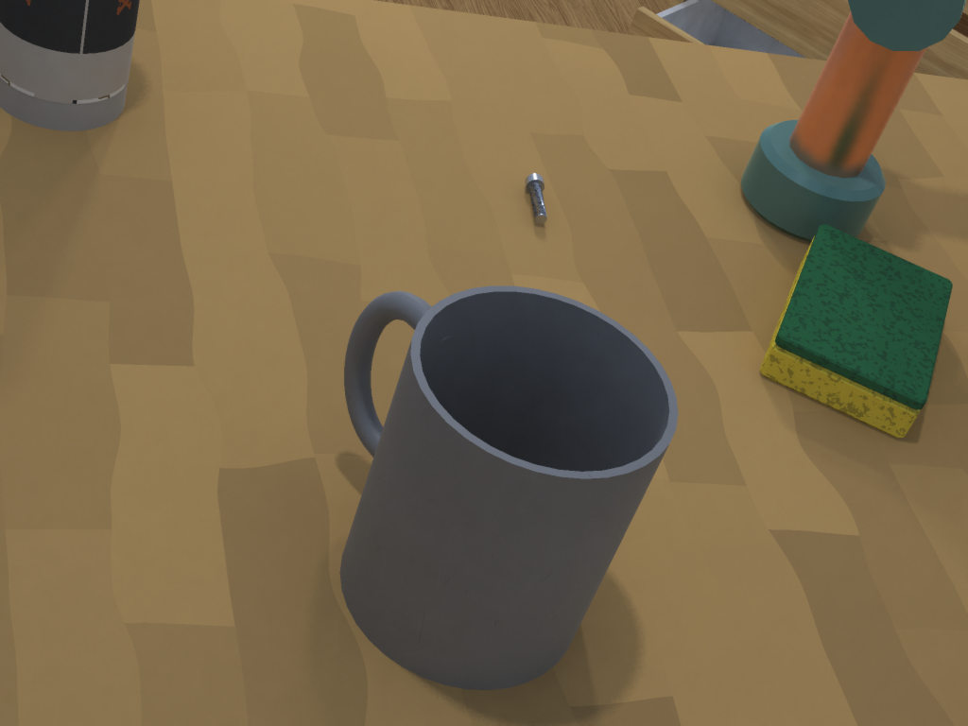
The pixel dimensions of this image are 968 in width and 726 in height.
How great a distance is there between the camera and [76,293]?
0.614 meters

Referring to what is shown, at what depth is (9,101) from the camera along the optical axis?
0.687m

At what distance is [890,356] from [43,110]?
399 mm

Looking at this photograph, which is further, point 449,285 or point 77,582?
point 449,285

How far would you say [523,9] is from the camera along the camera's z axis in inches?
108.60

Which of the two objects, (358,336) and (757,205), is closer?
(358,336)

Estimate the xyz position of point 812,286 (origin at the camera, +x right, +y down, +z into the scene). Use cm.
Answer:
(15.5, -3.6, 71.9)

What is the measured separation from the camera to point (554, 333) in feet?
1.729

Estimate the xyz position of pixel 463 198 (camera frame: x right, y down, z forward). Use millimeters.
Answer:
(-10, -80, 740)

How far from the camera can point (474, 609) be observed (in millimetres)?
493

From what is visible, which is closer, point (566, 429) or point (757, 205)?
point (566, 429)

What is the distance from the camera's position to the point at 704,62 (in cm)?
91.7

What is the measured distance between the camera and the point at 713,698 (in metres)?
0.547

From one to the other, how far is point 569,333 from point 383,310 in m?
0.065

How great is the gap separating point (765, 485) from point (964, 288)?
23.0 centimetres

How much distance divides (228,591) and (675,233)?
339mm

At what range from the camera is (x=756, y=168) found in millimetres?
796
